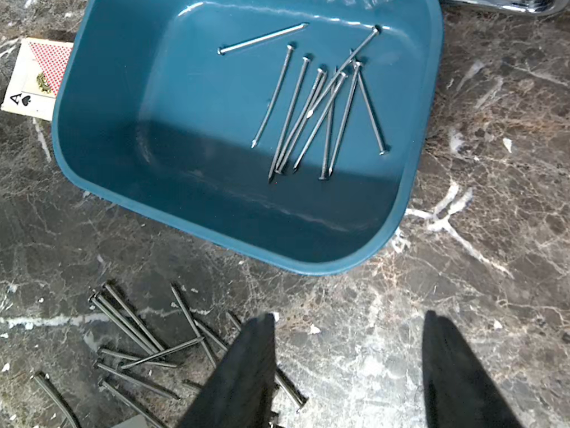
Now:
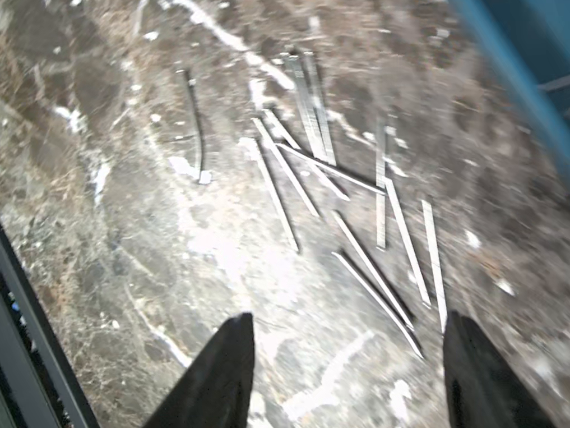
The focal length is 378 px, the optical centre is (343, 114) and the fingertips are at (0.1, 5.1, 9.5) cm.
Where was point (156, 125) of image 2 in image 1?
out of view
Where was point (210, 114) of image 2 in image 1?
[69, 388]
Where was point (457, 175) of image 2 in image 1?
[238, 279]
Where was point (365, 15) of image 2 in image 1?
[127, 226]
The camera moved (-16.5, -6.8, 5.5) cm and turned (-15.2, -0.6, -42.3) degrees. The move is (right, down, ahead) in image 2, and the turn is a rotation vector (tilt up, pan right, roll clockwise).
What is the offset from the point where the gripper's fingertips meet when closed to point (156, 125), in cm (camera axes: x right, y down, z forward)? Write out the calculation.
In image 1: out of view, so can't triangulate
Estimated depth ≈ 25.6 cm
Right of the camera = (x - centre x) · depth / focal length = (156 - 343) · 25.6 / 378 = -12.7 cm
Down from the camera = (y - centre y) · depth / focal length = (125 - 114) · 25.6 / 378 = 0.7 cm
Offset = (right, down, depth) - fingertips = (-12.7, 0.7, 25.6) - (0.1, 5.1, 9.5) = (-12.8, -4.4, 16.1) cm
If I closed now, would that point be between the fingertips? no
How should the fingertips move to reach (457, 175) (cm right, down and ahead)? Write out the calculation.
In image 1: (238, 279)
Lens distortion: small
With the camera's turn undone = (238, 279) rotated by (15.2, 0.6, 42.3) degrees = (201, 74)
Parallax in x = 201 - 457 = -256 px
Pixels from centre = 201 - 343 = -142 px
Depth = (focal length · move right - pixels from centre · move ahead) / parallax = (378 · (-16.5) - (-142) · 5.5) / (-256) = (-6237 - (-781)) / (-256) = -5456 / (-256) = 21.3 cm
Right of the camera ≈ 6.4 cm
Down from the camera ≈ 3.2 cm
Offset = (right, down, depth) - fingertips = (6.4, 3.2, 21.3) - (0.1, 5.1, 9.5) = (6.3, -1.9, 11.8) cm
If I closed now, would that point be between the fingertips? no
